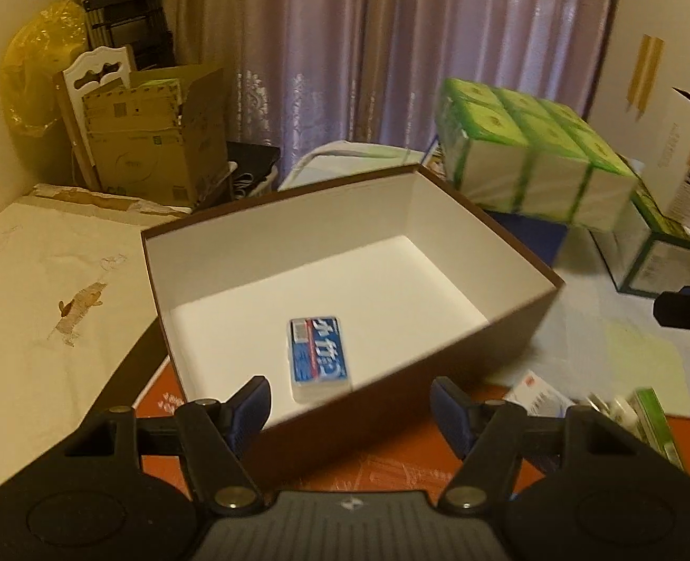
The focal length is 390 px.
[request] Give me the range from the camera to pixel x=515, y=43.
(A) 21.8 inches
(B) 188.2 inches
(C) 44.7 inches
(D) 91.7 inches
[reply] C
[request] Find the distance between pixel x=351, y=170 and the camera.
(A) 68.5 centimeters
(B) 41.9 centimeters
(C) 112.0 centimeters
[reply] A
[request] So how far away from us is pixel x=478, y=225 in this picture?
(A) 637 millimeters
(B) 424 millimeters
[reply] B
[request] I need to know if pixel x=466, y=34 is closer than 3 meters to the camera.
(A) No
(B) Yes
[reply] B
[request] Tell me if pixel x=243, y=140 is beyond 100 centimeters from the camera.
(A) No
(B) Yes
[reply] B
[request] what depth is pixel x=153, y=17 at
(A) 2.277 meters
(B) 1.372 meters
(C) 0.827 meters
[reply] B
